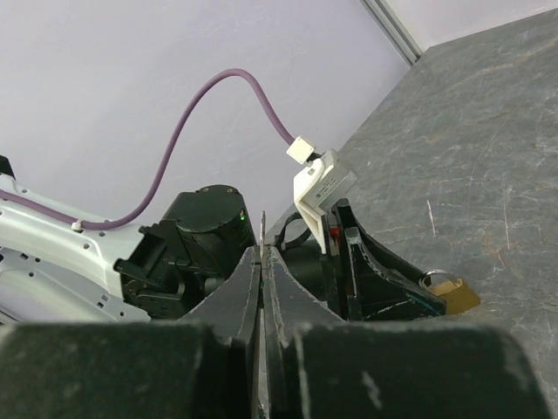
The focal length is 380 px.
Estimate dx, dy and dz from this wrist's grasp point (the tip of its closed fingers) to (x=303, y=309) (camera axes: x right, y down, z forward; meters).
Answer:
(0.012, 0.005, -0.064)

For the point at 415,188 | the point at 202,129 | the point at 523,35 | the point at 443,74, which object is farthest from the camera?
the point at 202,129

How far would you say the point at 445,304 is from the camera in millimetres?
329

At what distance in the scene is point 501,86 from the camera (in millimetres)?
541

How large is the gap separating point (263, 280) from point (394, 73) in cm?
91.1

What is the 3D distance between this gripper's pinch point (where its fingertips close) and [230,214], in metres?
0.14

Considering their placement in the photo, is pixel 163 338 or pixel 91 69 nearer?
pixel 163 338

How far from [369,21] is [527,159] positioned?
0.58m

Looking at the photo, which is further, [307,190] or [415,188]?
[415,188]

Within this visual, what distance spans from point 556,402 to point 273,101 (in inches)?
27.80

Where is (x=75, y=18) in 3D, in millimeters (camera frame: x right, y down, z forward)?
(-377, -353, 679)

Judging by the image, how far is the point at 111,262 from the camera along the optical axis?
0.34 metres

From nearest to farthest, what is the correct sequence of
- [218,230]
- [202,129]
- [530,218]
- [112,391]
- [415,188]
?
[112,391] → [218,230] → [530,218] → [415,188] → [202,129]

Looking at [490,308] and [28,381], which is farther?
[490,308]

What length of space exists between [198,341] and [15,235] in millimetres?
406

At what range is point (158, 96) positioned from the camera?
75.1cm

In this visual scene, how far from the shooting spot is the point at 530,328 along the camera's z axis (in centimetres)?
30.0

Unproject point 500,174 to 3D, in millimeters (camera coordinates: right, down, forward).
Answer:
(250, -40, 431)

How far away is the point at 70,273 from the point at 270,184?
0.50 meters

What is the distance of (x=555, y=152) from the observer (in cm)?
39.7

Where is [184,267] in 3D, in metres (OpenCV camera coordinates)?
(-0.080, 0.049, 0.315)

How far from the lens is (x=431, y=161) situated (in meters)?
0.54

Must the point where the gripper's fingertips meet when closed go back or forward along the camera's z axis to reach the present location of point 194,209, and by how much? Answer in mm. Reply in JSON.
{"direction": "forward", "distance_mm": 141}

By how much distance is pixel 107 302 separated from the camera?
46.3 centimetres

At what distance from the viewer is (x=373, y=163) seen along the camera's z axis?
667 millimetres

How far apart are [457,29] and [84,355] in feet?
2.91

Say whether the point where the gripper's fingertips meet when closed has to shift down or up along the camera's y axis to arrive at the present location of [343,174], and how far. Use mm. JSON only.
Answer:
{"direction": "up", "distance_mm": 44}
